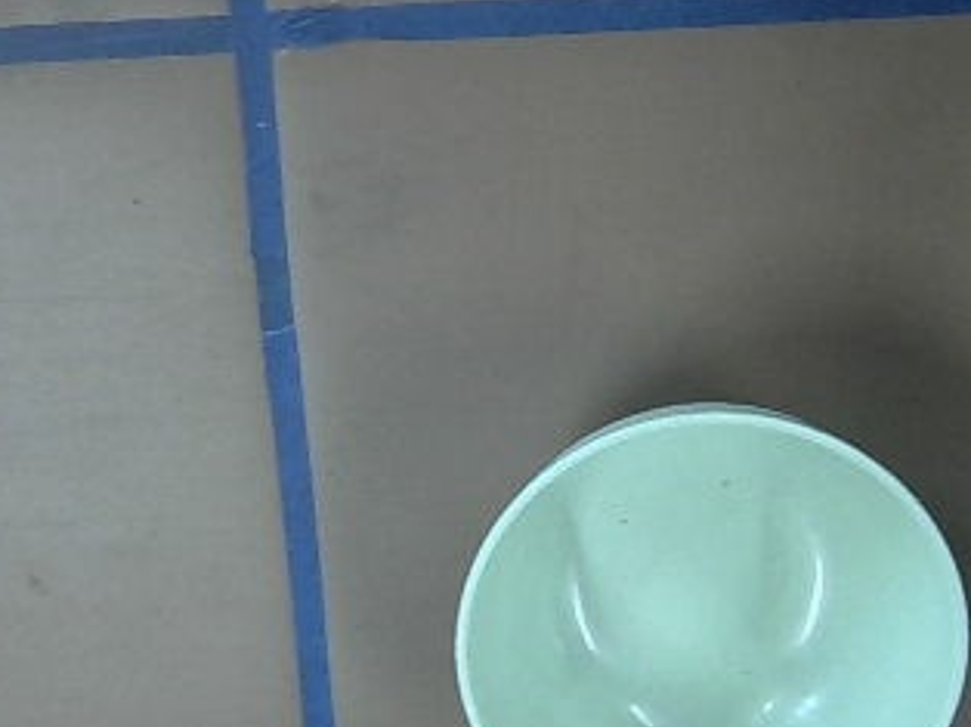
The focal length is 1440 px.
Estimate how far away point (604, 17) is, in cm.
38.5
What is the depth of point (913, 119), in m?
0.390
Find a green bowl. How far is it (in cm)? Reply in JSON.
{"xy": [715, 607], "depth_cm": 42.9}
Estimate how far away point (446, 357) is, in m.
0.416
